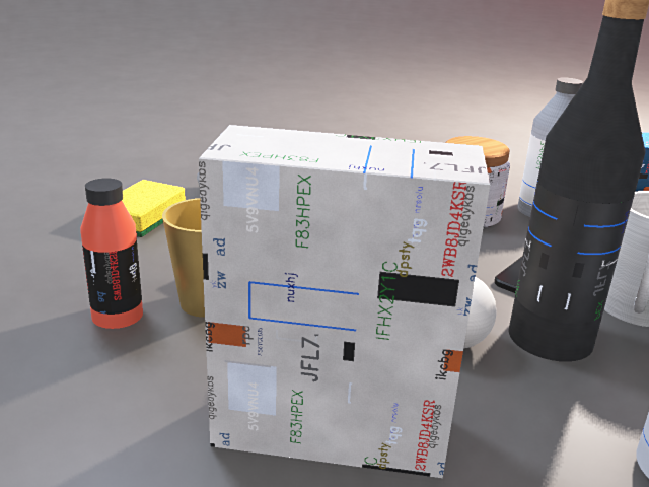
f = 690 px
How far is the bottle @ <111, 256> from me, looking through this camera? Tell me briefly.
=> Maybe 23.0 inches.
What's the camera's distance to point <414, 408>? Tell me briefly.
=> Around 17.6 inches.
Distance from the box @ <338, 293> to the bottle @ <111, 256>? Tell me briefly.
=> Roughly 10.0 inches.
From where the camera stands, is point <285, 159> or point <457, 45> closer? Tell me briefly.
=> It's point <285, 159>.
